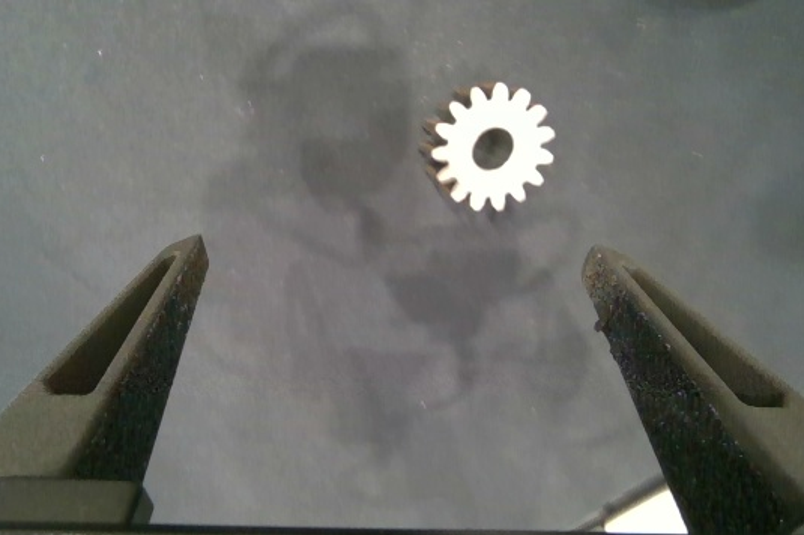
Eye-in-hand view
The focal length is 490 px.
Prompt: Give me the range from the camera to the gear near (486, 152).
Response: 175 millimeters

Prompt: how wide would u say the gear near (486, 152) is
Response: 42 millimeters

